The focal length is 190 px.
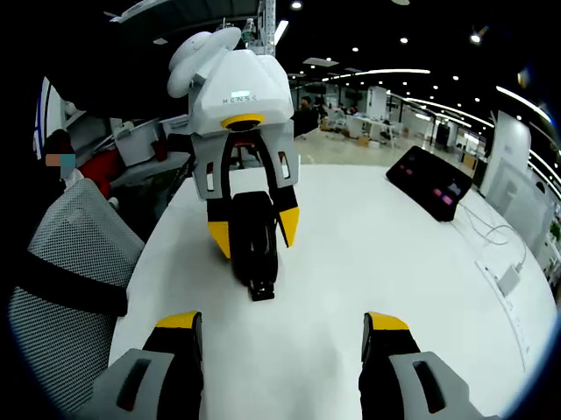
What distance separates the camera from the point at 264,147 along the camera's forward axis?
155 millimetres

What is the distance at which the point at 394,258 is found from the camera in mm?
219

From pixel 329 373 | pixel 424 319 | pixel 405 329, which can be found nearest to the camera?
pixel 405 329

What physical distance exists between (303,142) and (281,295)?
365.1cm

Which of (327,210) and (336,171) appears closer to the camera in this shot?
(327,210)

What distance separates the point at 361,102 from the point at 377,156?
299.1 centimetres

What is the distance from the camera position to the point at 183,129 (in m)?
0.976

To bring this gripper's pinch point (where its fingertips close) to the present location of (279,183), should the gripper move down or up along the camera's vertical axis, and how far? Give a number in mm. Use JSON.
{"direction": "up", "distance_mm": 99}

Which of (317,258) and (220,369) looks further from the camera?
(317,258)

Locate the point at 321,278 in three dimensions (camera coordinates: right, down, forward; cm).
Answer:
(4.6, 6.4, 20.5)

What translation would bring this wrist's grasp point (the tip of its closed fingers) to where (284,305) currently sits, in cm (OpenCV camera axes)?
(-0.1, 2.4, 5.4)

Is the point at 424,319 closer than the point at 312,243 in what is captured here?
Yes

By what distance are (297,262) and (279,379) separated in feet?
0.459

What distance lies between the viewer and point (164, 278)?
20.4 cm

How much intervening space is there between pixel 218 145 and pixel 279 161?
0.056 metres

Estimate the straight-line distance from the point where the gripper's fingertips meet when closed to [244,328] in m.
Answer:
0.066

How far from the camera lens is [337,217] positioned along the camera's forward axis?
0.967ft

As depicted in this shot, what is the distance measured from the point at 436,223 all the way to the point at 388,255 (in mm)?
176

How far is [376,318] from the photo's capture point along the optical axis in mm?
85

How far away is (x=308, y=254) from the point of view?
238 millimetres

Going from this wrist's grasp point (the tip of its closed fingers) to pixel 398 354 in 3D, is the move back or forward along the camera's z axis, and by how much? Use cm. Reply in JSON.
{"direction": "back", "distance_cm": 7.5}

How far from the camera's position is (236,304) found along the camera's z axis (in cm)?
18.2

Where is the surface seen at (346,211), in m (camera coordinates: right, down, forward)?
(0.112, -0.021, 0.308)

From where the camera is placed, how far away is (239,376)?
11.8 centimetres

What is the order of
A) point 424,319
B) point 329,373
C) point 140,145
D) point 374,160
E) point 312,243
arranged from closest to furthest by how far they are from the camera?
1. point 329,373
2. point 424,319
3. point 312,243
4. point 140,145
5. point 374,160

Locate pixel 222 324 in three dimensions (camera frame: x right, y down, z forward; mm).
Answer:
(-60, 102, 162)

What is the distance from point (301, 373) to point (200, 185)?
191 mm
